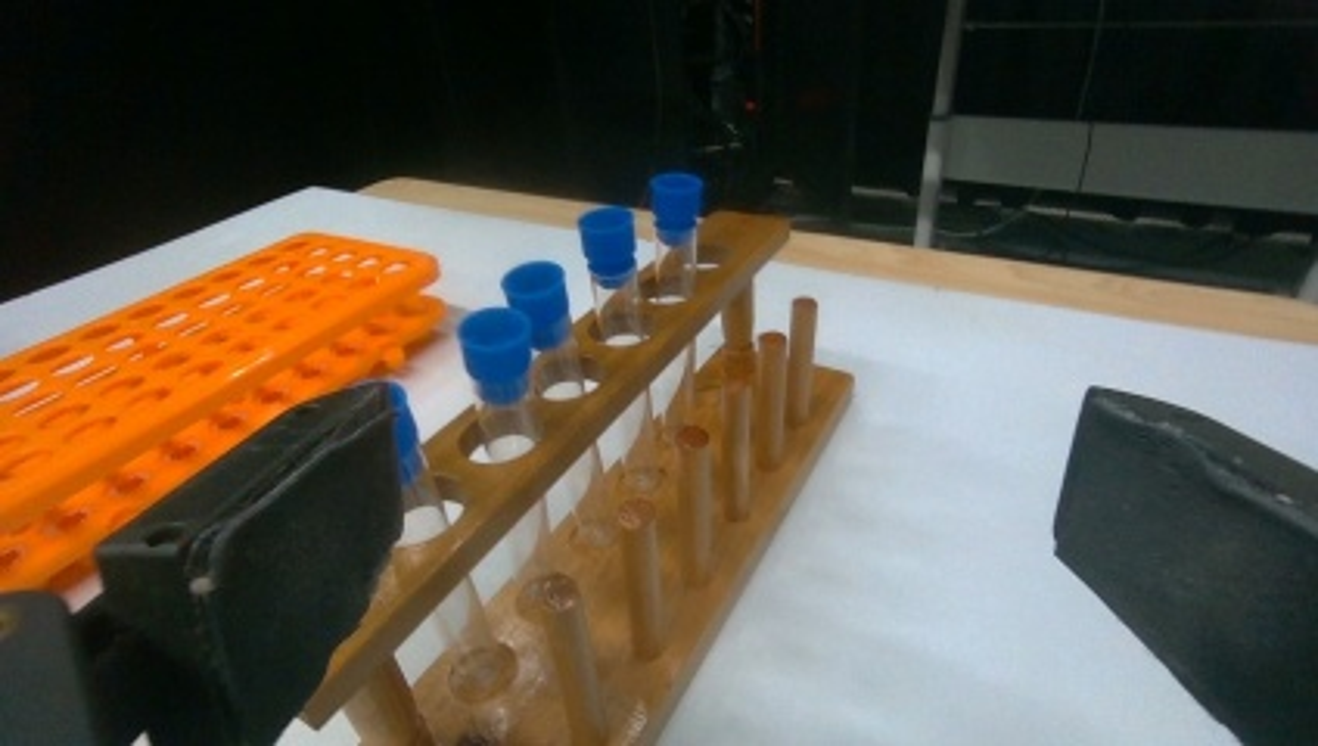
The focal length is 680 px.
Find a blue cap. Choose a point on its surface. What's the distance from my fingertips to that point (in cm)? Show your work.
Where the fingertips would meet: at (711, 411), depth ≈ 11.2 cm
Blue cap: at (533, 284), depth ≈ 17.6 cm
Ahead = object depth - fingertip depth = 17.6 - 11.2 = 6.4 cm
Right of the fingertips ≈ -4.1 cm
Down from the fingertips ≈ -2.9 cm
Total distance = √(ahead² + right² + down²) = √(6.4² + (-4.1)² + (-2.9)²) = 8.1 cm
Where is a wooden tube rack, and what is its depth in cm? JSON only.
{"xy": [495, 489], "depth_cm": 16.2}
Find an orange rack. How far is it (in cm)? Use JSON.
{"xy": [144, 393], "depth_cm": 28.3}
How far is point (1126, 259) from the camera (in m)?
1.695
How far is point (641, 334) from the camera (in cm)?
21.4
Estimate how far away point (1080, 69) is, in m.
1.613
